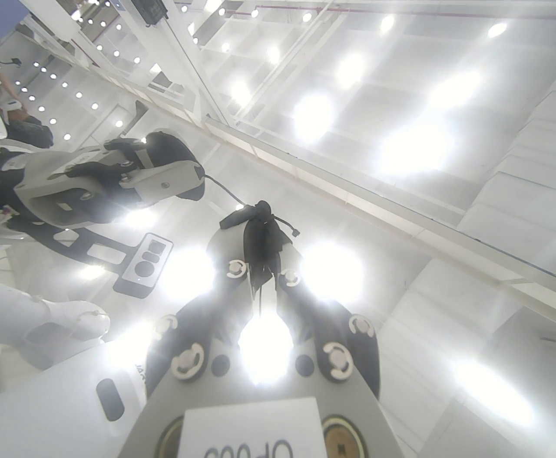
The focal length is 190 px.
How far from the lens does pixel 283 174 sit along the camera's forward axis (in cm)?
446.6

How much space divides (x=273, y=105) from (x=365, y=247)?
390.0 cm

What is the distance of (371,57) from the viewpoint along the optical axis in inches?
159.17

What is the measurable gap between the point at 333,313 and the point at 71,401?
0.472 m

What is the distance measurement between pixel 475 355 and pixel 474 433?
101.2 centimetres

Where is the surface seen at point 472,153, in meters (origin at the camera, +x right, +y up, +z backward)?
(3.526, 1.266, -3.327)

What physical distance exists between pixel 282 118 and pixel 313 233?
110.32 inches

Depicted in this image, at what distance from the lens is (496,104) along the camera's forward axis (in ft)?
10.687

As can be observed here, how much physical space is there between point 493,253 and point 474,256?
204 mm

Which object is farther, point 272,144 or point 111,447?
point 272,144

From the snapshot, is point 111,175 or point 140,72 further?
point 140,72

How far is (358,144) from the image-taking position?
3891 mm

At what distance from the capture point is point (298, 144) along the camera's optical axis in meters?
4.297

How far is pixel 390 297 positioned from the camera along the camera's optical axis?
3.595 meters

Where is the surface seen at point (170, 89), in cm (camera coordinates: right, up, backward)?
(-280.8, 400.1, -562.0)

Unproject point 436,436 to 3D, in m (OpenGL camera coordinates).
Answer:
(2.578, -3.200, -2.956)

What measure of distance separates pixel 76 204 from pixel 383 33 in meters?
6.176

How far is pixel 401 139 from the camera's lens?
12.011 ft

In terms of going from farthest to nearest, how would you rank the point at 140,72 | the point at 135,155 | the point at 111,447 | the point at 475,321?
the point at 140,72 > the point at 475,321 > the point at 111,447 > the point at 135,155

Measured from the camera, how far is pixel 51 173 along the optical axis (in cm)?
13.5

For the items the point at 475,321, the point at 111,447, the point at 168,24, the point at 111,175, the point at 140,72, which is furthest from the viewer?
the point at 140,72

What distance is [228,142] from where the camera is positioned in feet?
17.038

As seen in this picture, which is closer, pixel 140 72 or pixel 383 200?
pixel 383 200
